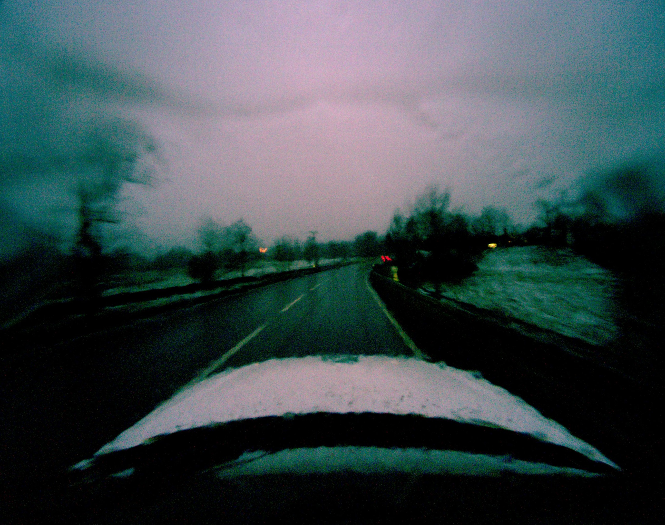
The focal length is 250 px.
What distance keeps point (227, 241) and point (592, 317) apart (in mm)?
22489

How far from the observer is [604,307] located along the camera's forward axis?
5037 mm

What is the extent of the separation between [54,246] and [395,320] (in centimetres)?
2663

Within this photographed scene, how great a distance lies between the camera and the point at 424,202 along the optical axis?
18185 millimetres

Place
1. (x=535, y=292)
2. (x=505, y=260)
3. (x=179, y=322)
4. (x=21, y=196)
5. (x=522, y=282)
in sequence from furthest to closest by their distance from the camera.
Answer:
(x=505, y=260), (x=522, y=282), (x=535, y=292), (x=21, y=196), (x=179, y=322)

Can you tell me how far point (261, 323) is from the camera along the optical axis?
6077 mm

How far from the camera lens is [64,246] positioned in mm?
20826

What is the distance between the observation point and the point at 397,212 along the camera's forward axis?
115 feet

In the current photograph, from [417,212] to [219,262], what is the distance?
660 inches

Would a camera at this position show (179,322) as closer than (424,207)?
Yes

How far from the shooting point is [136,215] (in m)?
26.7

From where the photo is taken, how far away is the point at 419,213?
19798mm

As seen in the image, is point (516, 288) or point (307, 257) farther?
point (307, 257)

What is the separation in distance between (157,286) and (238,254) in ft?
46.4

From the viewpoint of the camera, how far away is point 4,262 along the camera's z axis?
818cm

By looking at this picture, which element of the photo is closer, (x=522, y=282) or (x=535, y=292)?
(x=535, y=292)

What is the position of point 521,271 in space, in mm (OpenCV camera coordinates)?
(29870, 1650, 40397)

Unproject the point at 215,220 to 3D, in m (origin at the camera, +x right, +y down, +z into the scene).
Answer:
(-10.32, -3.38, 21.05)

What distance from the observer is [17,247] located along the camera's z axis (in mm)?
8700

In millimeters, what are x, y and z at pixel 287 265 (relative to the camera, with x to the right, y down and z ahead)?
(-7204, 663, 36317)

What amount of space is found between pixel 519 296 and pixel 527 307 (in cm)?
468

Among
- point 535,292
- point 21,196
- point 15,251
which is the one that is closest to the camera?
point 15,251

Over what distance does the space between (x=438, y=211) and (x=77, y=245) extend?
97.8 feet
